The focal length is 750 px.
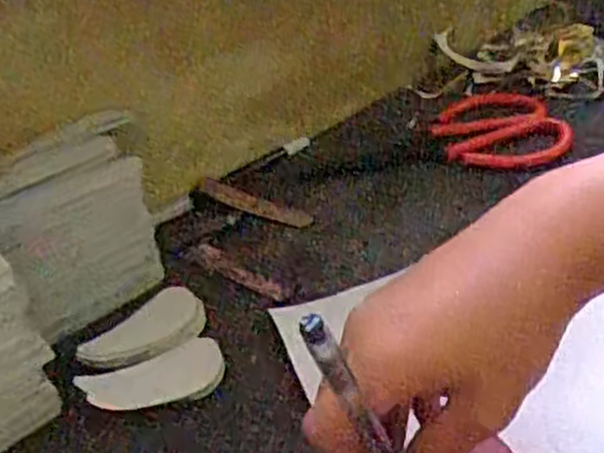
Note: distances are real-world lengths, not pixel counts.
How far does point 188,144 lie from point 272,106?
74mm

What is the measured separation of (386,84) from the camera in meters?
0.607

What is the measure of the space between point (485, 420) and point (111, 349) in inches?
8.42

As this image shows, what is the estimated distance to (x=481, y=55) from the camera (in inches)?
24.87

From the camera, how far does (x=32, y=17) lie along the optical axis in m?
0.482

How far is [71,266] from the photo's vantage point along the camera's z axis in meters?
0.438

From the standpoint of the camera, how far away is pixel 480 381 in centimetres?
27.2

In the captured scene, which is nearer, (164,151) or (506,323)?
(506,323)

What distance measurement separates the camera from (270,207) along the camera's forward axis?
1.675 feet

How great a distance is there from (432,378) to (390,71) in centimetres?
38.2

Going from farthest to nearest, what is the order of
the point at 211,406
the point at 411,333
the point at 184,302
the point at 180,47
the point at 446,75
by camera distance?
the point at 446,75
the point at 180,47
the point at 184,302
the point at 211,406
the point at 411,333

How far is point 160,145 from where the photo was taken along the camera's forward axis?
0.517 metres

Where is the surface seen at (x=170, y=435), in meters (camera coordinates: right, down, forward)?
(-0.064, 0.102, 0.370)

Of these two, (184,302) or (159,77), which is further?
(159,77)

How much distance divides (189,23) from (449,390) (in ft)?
1.087

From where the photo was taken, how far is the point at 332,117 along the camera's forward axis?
0.591m

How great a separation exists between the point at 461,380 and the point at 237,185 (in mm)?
285

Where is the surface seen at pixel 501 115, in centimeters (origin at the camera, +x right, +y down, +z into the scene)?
(15.3, -8.5, 57.6)

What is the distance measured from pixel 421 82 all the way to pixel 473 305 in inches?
14.88

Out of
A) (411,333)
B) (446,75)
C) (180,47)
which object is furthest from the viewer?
(446,75)

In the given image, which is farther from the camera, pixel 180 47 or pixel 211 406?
pixel 180 47

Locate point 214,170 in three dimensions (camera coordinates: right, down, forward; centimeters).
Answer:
(-6.1, -3.9, 52.7)

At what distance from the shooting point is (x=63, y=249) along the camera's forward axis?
43.4 centimetres
